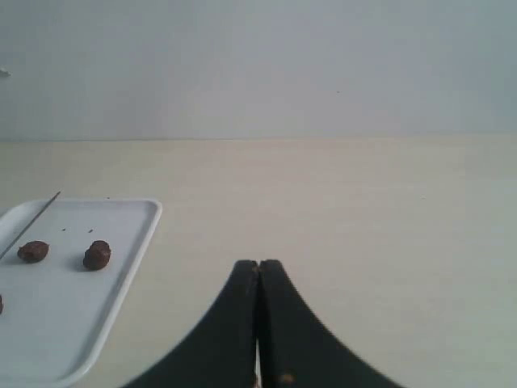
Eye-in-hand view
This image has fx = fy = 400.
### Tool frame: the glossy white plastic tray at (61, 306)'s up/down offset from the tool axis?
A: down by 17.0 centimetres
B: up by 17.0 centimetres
A

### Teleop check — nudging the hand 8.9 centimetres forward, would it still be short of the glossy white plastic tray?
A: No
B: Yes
B

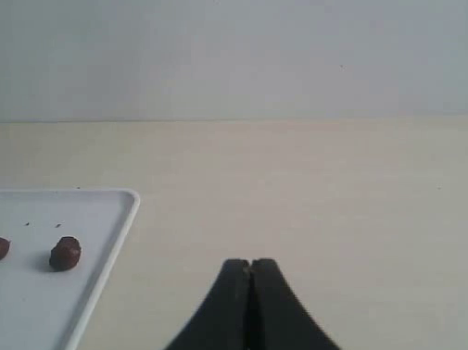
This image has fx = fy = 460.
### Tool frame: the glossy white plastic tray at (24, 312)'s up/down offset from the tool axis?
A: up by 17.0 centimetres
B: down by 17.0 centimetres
B

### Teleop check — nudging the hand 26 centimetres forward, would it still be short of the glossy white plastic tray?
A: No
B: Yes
A

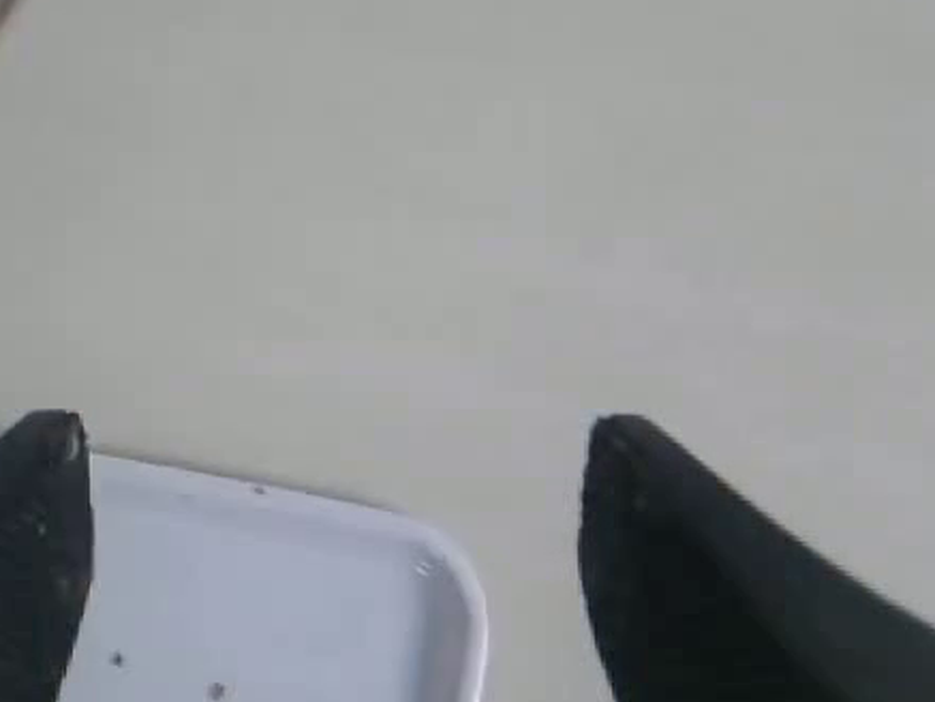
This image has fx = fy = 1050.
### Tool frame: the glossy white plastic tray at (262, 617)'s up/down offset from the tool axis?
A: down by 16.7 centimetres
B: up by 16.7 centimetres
A

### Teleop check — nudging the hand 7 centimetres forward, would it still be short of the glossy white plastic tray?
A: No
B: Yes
B

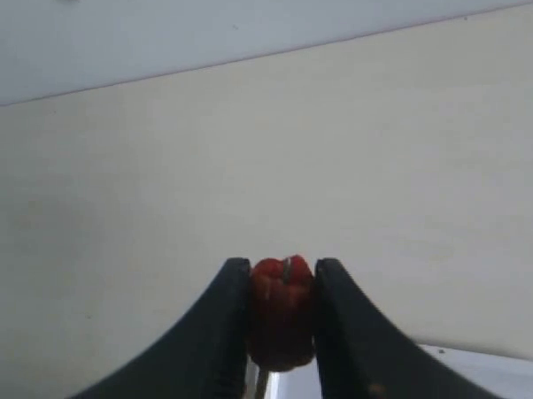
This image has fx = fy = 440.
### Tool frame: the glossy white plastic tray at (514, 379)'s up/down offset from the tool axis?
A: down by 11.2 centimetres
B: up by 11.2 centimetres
A

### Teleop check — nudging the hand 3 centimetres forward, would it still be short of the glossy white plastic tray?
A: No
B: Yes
B

